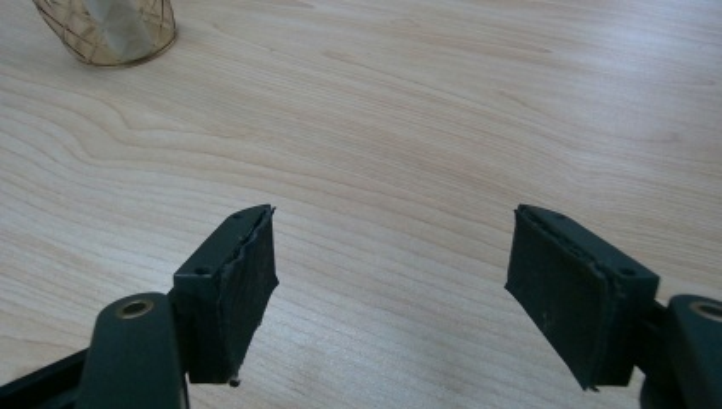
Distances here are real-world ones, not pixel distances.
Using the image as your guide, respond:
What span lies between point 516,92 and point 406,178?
0.098 metres

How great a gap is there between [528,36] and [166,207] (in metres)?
0.257

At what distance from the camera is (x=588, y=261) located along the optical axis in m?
0.071

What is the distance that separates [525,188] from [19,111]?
0.286 metres

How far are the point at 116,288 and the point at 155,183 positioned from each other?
0.183 ft

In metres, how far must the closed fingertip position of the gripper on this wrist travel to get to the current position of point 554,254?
0.047

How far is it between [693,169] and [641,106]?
1.95 inches

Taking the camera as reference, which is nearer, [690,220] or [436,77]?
[690,220]

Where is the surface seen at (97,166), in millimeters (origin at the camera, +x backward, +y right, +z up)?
(-190, -136, 20)

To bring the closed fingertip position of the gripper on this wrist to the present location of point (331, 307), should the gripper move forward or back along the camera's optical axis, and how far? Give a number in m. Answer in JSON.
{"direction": "forward", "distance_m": 0.034}

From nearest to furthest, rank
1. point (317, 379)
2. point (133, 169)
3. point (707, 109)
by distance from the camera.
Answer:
point (317, 379) < point (133, 169) < point (707, 109)

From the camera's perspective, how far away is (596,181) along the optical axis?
0.602 feet

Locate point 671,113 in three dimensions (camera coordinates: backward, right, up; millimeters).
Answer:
(-213, 180, 53)

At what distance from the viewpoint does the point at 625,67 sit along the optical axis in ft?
0.783

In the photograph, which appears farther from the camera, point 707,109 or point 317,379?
point 707,109

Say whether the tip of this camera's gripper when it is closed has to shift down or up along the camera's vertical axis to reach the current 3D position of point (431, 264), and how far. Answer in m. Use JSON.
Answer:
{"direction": "down", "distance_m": 0.019}

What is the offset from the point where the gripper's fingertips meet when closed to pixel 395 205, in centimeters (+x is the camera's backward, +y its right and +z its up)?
(-6.3, 0.8, 0.6)

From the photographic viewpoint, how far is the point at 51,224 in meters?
0.170

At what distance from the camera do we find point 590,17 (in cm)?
27.4

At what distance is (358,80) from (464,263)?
133 millimetres

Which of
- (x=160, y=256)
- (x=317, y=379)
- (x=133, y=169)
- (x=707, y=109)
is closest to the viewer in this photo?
(x=317, y=379)

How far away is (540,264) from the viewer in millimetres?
86

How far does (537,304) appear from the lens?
0.088 metres

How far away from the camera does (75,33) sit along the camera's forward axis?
0.724 feet

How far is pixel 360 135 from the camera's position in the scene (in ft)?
0.663

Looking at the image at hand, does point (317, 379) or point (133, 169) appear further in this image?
point (133, 169)

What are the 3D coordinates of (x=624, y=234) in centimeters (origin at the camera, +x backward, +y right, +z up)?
(-16.6, 11.9, -1.4)
